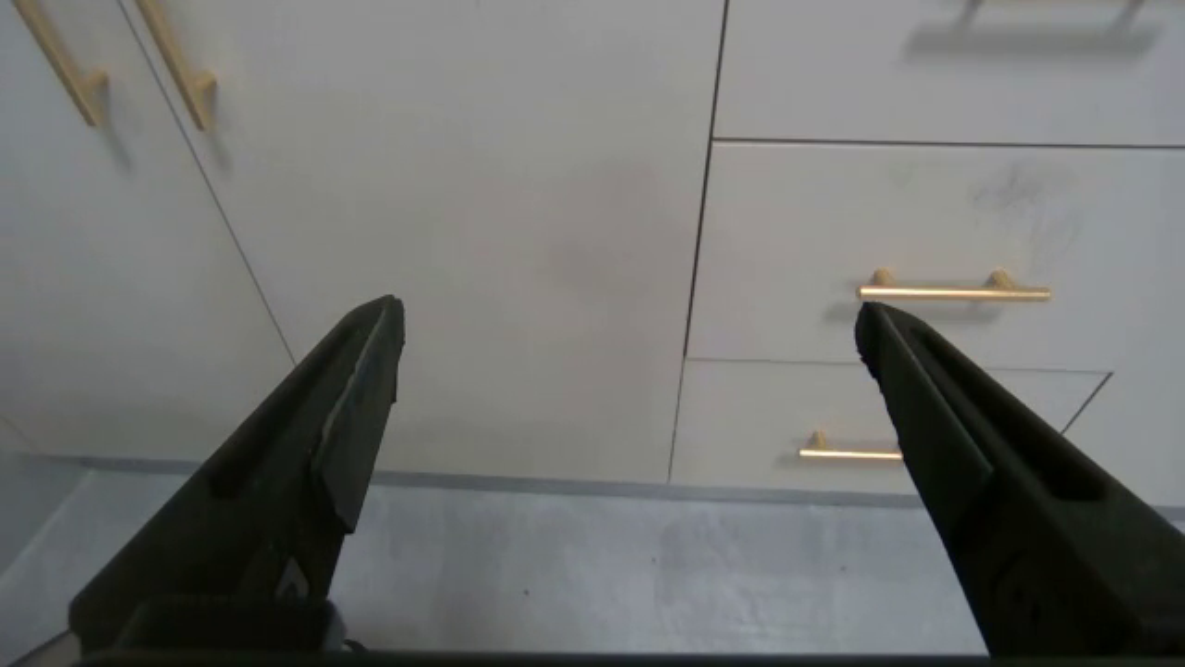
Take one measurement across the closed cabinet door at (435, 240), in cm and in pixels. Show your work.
Real span: about 36.4 cm
Edge pixels: (239, 240), (693, 240)
Span in pixels = 693 - 239 = 454 px
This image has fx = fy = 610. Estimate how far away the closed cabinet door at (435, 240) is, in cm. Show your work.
Depth = focal length * real span / span in pixels = 610 * 36.4 / 454 = 48.9 cm
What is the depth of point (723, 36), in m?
0.36
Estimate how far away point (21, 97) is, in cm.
41.3
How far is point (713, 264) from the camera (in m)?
0.47
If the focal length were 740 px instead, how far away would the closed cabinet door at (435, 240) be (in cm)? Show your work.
Depth = focal length * real span / span in pixels = 740 * 36.4 / 454 = 59.3 cm
